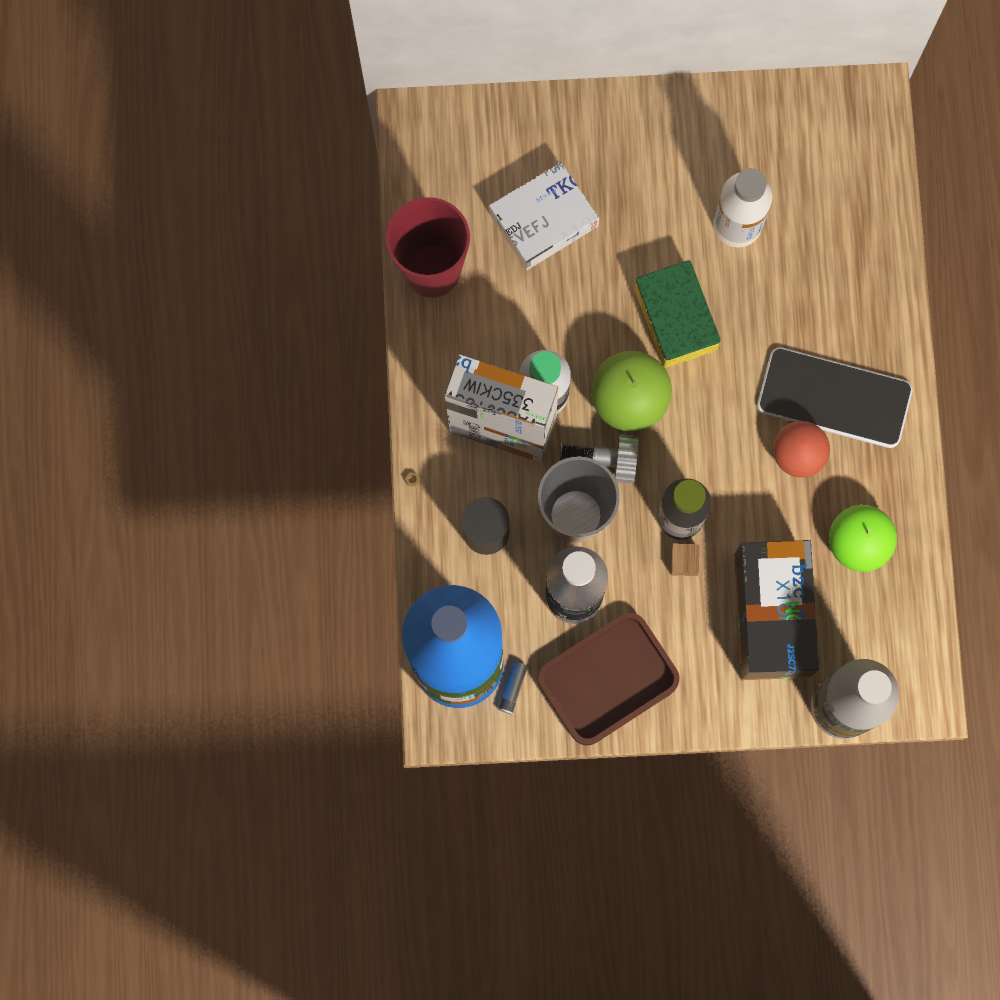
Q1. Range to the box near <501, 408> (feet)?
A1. 6.6

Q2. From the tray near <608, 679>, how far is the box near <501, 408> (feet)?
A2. 1.0

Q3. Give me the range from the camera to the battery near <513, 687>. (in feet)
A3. 7.0

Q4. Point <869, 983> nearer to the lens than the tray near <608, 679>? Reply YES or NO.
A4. NO

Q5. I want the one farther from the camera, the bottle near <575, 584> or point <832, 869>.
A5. point <832, 869>

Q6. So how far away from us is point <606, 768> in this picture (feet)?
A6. 9.0

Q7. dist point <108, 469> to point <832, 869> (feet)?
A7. 3.4

